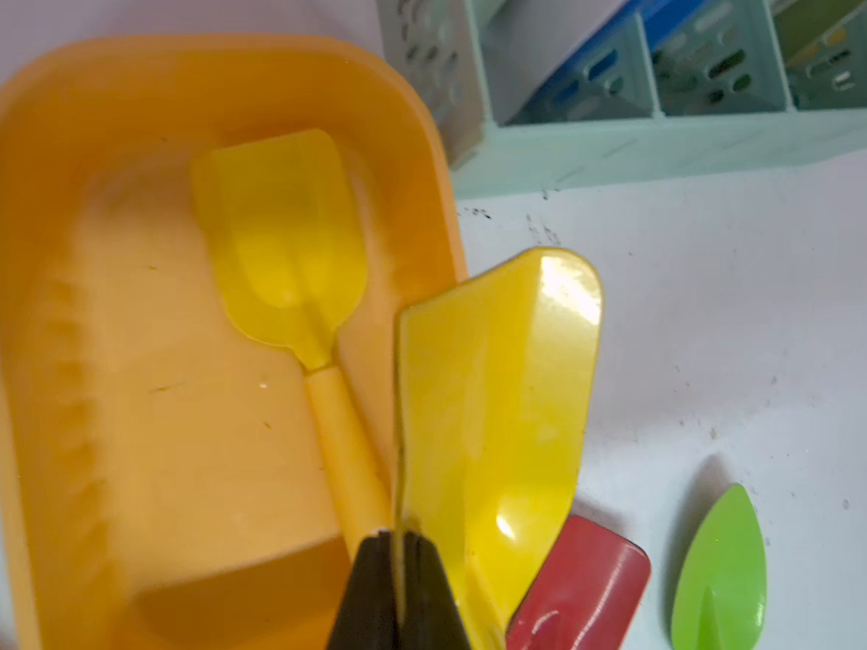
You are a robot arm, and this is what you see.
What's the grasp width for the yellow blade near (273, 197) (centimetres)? Something like 6.6 cm.
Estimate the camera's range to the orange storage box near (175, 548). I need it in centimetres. The orange storage box near (175, 548) sits about 21.4 cm away.
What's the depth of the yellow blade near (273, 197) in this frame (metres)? It's roughly 0.213 m from the lens.
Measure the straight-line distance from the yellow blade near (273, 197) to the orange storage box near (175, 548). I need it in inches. Around 5.8 in, point to point.
